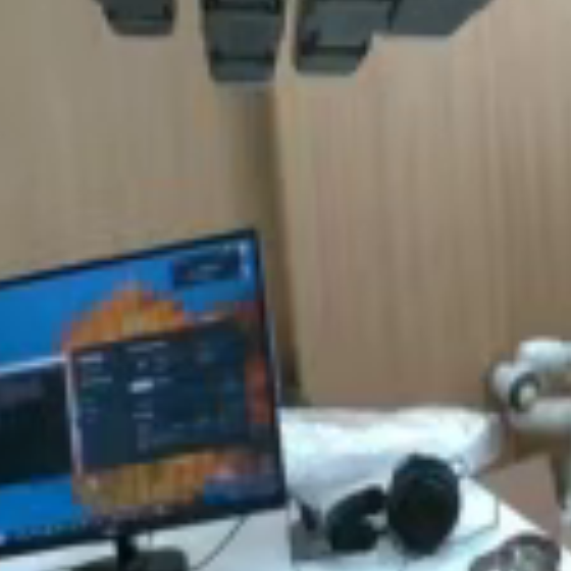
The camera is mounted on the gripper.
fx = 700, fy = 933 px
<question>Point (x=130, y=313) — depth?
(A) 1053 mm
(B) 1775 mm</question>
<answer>(A) 1053 mm</answer>
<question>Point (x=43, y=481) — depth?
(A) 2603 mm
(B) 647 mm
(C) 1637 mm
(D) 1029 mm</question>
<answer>(D) 1029 mm</answer>
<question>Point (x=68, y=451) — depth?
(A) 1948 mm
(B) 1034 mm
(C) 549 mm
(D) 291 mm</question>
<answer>(B) 1034 mm</answer>
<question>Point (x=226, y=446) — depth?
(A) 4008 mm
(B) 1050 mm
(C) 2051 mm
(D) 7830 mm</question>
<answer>(B) 1050 mm</answer>
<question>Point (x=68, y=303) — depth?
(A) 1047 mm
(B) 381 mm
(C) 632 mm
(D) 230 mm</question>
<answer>(A) 1047 mm</answer>
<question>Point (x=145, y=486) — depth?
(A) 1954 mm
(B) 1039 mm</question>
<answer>(B) 1039 mm</answer>
